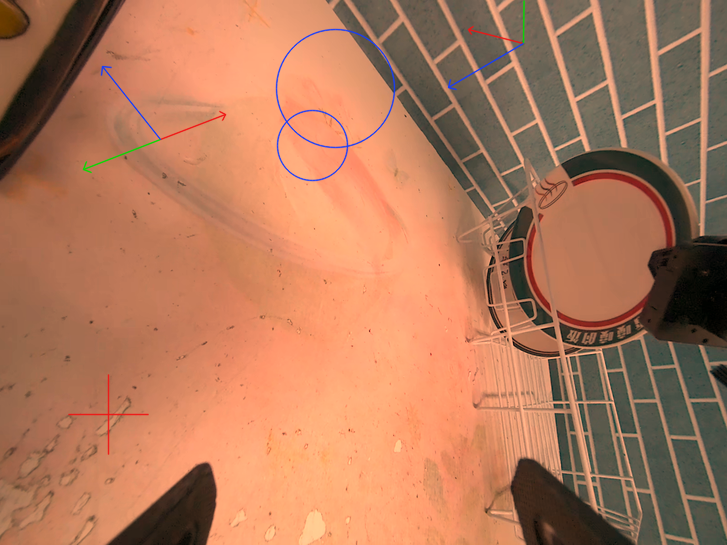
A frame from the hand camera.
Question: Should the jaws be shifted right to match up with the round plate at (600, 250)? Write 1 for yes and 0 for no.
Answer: 1

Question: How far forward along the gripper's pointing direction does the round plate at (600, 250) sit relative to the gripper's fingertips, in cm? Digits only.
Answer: 25.3

